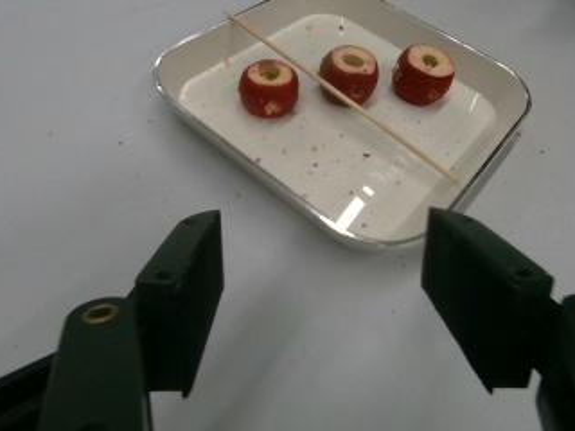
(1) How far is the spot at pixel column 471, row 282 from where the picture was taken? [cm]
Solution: Roughly 8.0 cm
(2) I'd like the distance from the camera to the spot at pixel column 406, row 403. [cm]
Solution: Roughly 12.9 cm
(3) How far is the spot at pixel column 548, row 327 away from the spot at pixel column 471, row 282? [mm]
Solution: Roughly 16 mm
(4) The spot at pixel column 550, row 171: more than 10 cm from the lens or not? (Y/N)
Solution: Y
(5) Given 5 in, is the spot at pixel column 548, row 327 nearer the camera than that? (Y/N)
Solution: Y
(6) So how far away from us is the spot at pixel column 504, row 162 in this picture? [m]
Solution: Roughly 0.198 m
